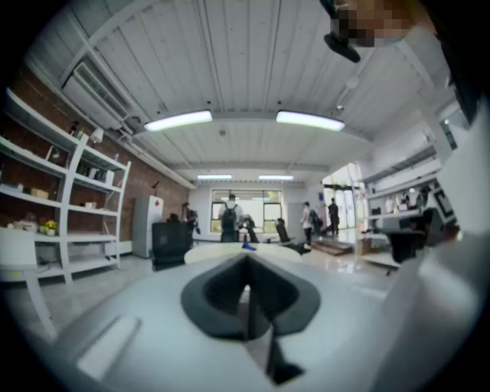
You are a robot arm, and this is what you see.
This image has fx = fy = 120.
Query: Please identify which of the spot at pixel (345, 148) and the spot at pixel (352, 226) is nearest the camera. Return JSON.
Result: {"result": "spot at pixel (345, 148)"}
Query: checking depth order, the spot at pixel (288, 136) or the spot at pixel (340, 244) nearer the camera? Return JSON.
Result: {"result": "spot at pixel (288, 136)"}
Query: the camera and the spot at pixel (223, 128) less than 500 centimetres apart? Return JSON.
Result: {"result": true}
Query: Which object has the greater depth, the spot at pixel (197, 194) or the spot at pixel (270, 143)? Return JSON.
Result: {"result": "spot at pixel (197, 194)"}
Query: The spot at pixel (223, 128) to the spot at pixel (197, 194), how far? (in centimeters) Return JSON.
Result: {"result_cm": 382}
